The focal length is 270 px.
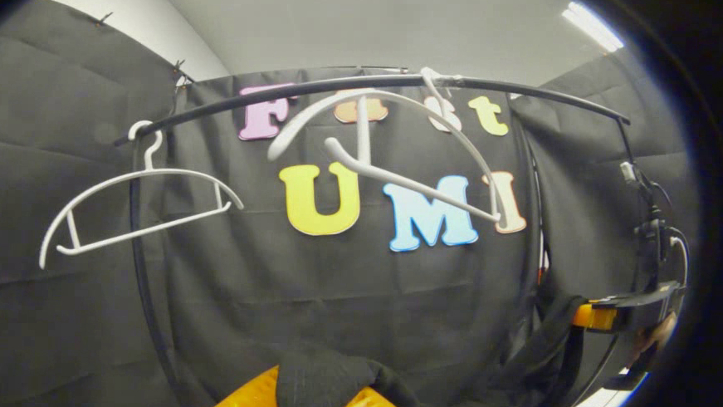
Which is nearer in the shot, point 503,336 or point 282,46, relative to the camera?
point 503,336

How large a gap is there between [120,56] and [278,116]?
0.827 metres

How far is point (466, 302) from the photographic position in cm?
88.0

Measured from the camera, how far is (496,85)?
321 millimetres

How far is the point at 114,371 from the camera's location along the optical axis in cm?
35.8

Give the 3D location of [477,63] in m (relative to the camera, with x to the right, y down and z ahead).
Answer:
(1.438, -1.804, 2.428)

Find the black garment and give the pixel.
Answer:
[317, 389]

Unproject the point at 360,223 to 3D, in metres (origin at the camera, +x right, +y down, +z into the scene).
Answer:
(-0.002, 0.085, 0.979)

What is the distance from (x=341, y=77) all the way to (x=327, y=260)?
1018 millimetres

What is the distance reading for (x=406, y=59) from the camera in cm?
260.6

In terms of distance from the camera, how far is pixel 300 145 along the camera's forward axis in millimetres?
1074

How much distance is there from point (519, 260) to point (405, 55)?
2646mm

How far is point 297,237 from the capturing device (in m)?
0.920

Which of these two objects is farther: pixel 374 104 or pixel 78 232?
pixel 374 104

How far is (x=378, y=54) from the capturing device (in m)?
2.544

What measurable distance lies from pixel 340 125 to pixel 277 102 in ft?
1.065

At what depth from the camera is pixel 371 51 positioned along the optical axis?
8.186ft

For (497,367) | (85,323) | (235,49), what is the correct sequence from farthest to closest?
(235,49)
(497,367)
(85,323)
